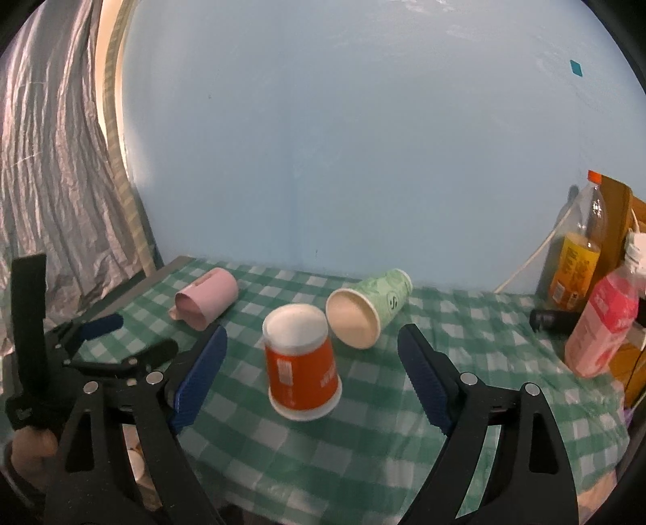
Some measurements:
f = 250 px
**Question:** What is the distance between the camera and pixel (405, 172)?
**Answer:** Pixel (405, 172) lies at roughly 14.4 inches from the camera.

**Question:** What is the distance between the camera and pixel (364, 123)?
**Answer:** Pixel (364, 123) lies at roughly 13.7 inches from the camera.

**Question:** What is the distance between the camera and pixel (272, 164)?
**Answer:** Pixel (272, 164) lies at roughly 17.2 inches from the camera.

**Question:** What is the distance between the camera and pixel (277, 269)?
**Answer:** Pixel (277, 269) lies at roughly 20.9 inches from the camera.

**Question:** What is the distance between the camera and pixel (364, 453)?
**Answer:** Pixel (364, 453) lies at roughly 7.4 inches from the camera.

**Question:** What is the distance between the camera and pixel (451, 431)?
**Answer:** Pixel (451, 431) lies at roughly 2.1 inches from the camera.

